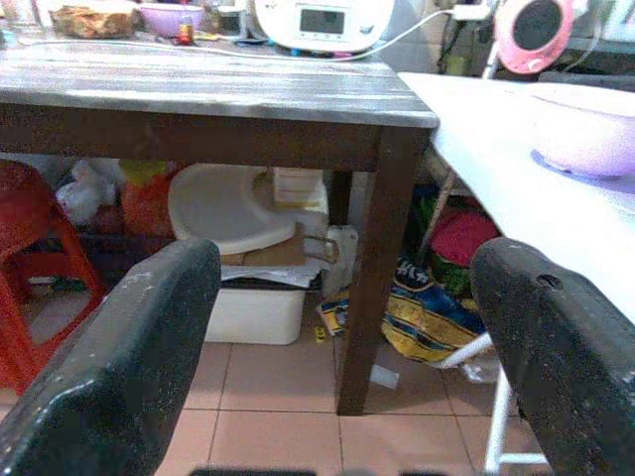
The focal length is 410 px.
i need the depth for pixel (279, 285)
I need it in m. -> around 0.956 metres
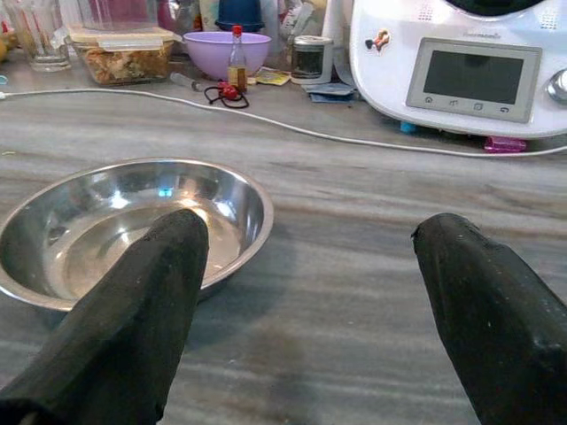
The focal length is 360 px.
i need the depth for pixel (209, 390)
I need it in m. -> around 0.139 metres
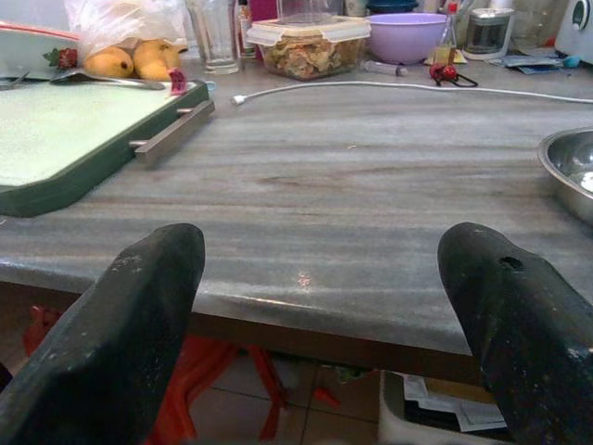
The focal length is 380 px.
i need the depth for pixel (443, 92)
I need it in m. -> around 0.448 metres
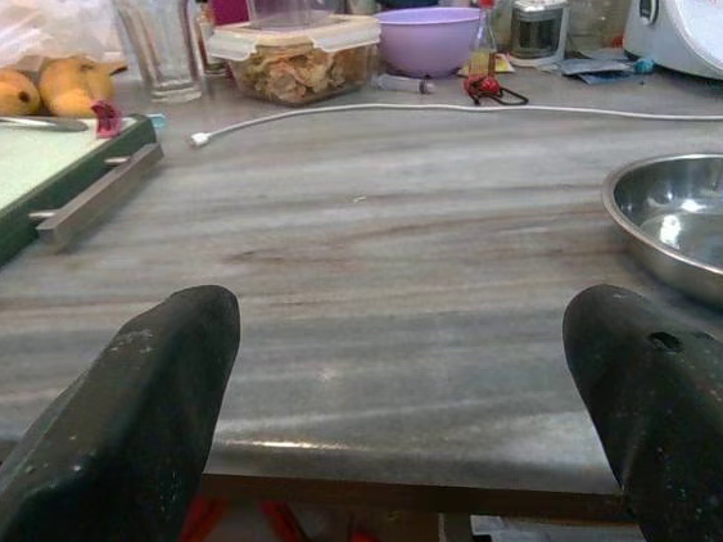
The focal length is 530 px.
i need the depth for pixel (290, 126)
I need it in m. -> around 0.465 metres
